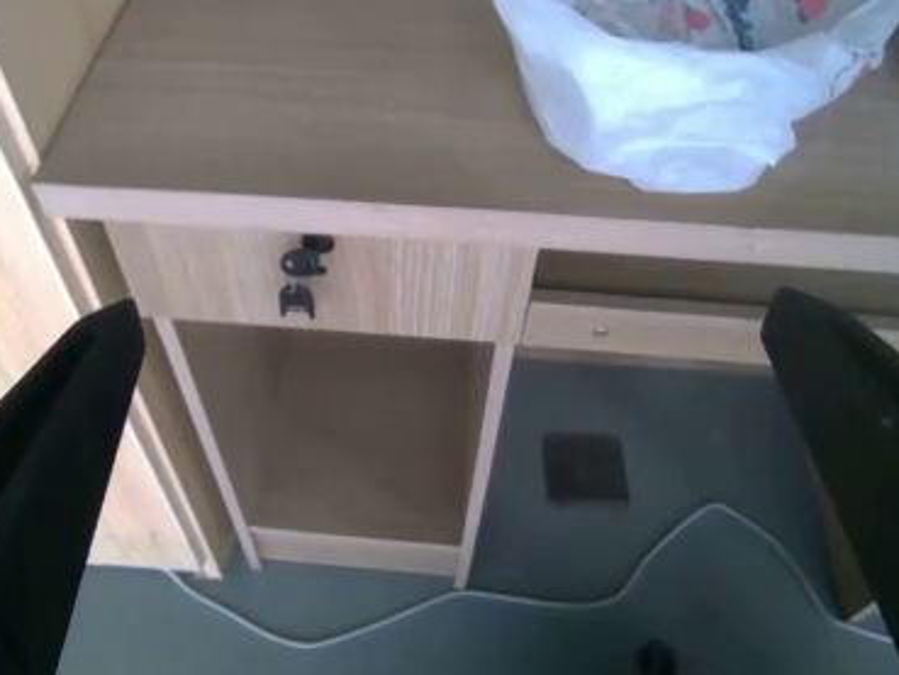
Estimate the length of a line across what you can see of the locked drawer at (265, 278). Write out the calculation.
Actual size ~ 28.9 cm
Opposite edges: (122, 269), (528, 296)
Size in pixels = sqrt((528 - 122)**2 + (296 - 269)**2) = 407 px
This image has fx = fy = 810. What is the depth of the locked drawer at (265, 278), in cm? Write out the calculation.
Depth = focal length * actual size / size in pixels = 810 * 28.9 / 407 = 57.5 cm
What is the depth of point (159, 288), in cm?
58.9
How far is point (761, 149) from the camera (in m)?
0.472
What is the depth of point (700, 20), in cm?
60.8
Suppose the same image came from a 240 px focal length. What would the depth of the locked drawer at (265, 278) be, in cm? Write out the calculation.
Depth = focal length * actual size / size in pixels = 240 * 28.9 / 407 = 17.0 cm
